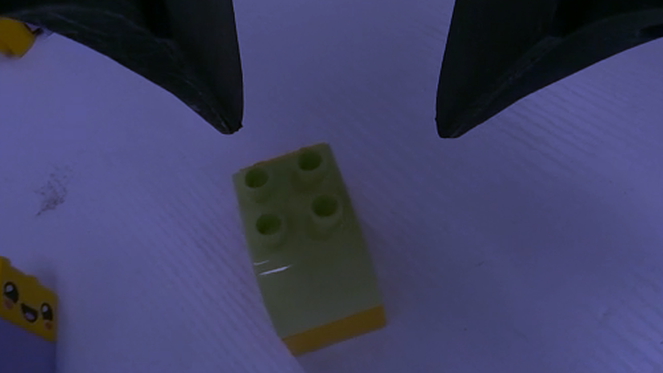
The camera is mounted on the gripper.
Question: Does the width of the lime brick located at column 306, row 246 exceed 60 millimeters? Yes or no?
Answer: no

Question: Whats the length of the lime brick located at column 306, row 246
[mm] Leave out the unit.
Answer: 59

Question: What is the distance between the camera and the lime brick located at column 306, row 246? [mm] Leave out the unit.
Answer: 142

